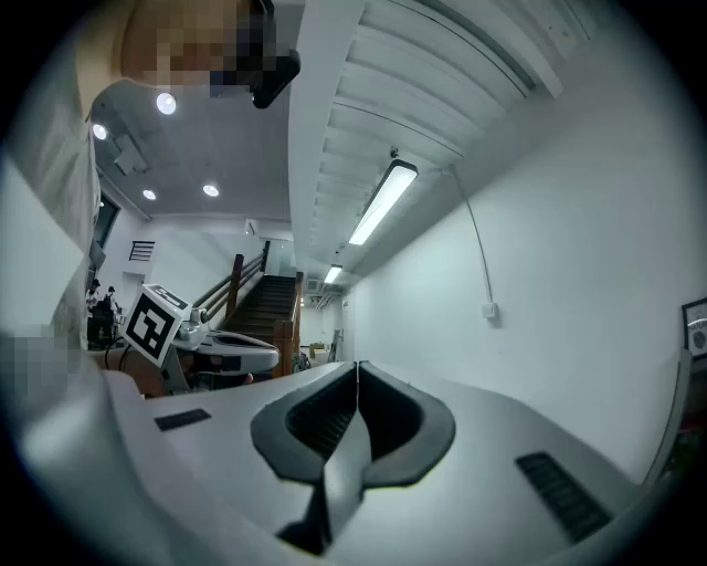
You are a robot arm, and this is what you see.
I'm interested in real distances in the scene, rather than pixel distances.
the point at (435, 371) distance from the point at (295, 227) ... 2.08 m
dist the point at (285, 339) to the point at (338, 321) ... 3.66 m
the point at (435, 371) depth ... 1.26 m
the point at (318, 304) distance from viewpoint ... 5.04 m
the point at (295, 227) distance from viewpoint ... 1.86 m
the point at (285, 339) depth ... 1.30 m
